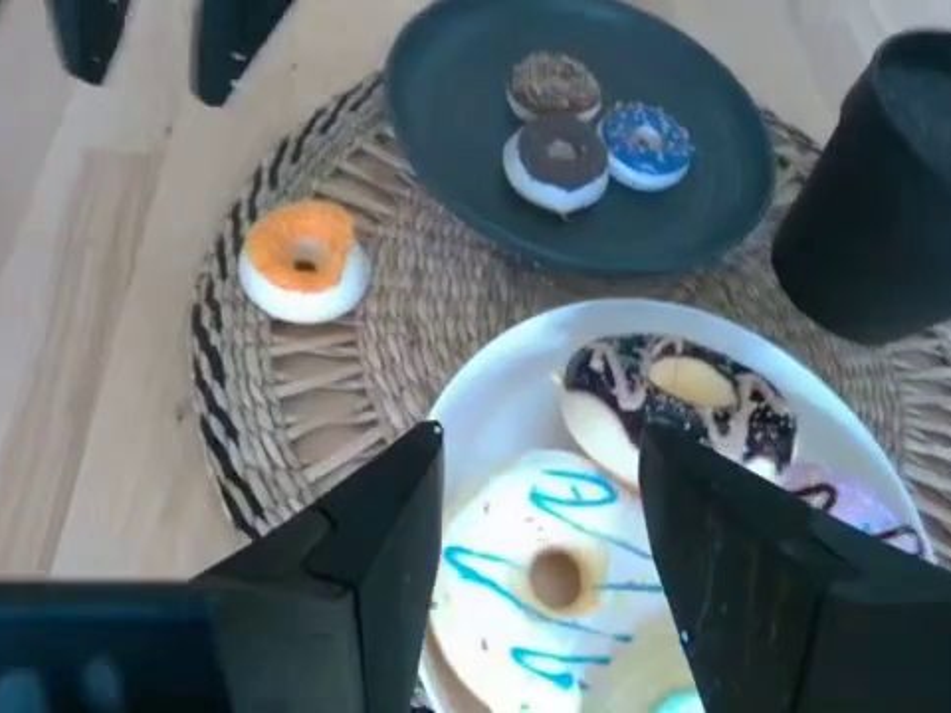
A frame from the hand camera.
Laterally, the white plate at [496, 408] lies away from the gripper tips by 0.008 m left.
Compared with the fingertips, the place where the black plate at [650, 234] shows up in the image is higher.
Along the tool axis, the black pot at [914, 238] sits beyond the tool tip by 0.152 m.
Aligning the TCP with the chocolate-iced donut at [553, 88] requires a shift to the right.
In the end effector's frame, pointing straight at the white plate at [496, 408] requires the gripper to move down.
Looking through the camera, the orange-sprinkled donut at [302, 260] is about 0.252 m away.
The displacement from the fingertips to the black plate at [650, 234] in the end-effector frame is 0.065 m right, 0.001 m up and 0.210 m forward.
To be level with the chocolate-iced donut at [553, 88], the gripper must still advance 0.252 m.
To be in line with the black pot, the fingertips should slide 0.153 m right.
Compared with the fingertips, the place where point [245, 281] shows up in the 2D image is higher.
